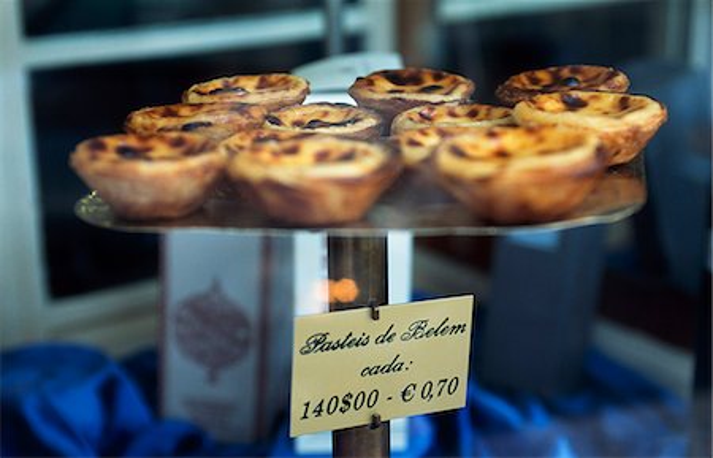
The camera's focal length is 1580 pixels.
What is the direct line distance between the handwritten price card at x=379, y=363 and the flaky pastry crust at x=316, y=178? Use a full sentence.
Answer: The distance from the handwritten price card at x=379, y=363 to the flaky pastry crust at x=316, y=178 is 0.115m.
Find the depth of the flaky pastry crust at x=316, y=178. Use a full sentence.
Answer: Along the camera's viewing axis, the flaky pastry crust at x=316, y=178 is 0.703m out.
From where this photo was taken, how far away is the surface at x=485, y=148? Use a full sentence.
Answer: The distance between the lens and the surface at x=485, y=148 is 0.723m.
